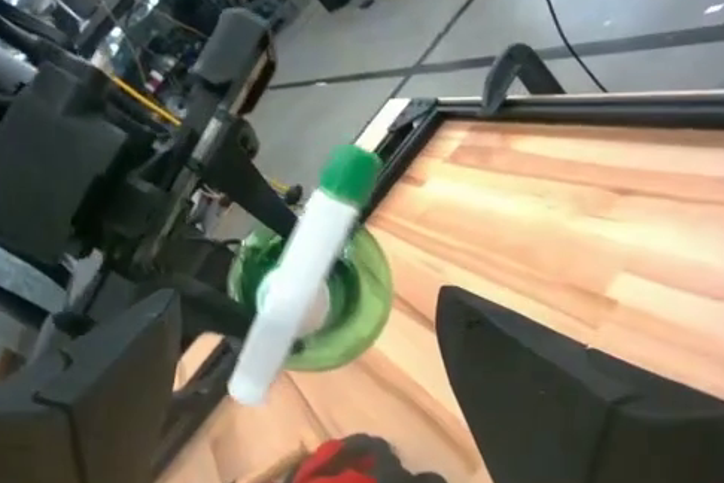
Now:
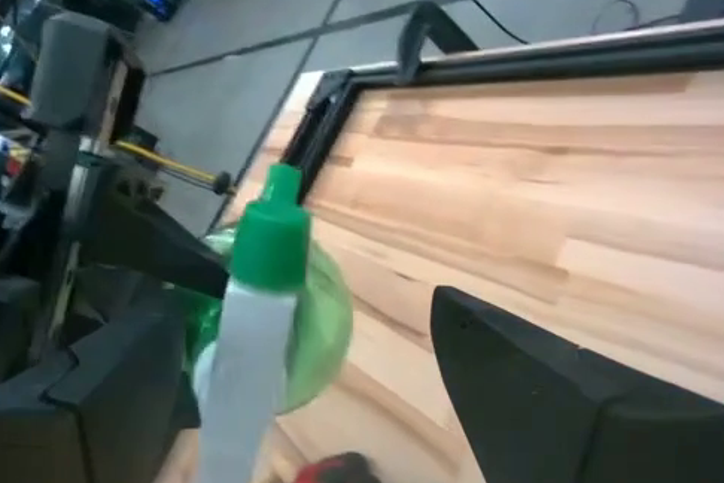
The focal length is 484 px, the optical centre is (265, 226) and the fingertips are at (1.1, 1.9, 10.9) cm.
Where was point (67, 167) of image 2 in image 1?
[206, 117]
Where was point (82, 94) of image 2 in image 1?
[237, 65]
